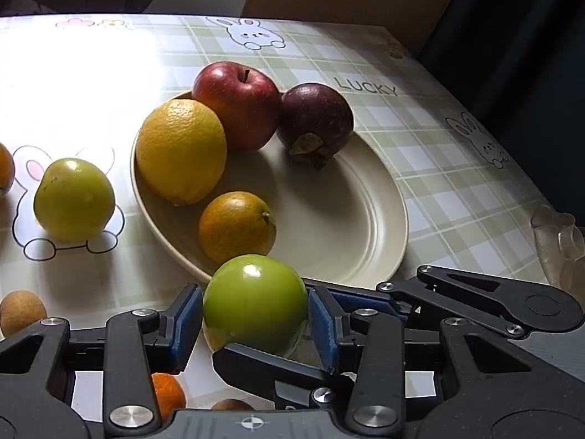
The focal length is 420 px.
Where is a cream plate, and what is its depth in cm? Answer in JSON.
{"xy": [349, 221], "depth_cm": 29.0}
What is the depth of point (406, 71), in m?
0.52
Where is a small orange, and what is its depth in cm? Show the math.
Position in the image: (236, 226)
Edges: (197, 235), (272, 218)
Size in the image = √((272 − 197)² + (235 − 218)²) = 77 px
Real size ≈ 4.1 cm
Distance from the camera = focal length × real size ÷ size in the image = 420 × 4.1 ÷ 77 = 22.4 cm
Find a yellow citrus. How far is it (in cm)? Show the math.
Position in the image: (181, 152)
Edges: (155, 193), (208, 107)
Size in the image = √((208 − 155)² + (193 − 107)²) = 101 px
Real size ≈ 5.9 cm
Distance from the camera = focal length × real size ÷ size in the image = 420 × 5.9 ÷ 101 = 24.5 cm
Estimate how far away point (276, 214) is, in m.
0.28
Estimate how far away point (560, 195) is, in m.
0.44
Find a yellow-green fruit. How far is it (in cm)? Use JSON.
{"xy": [73, 198], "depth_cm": 19.5}
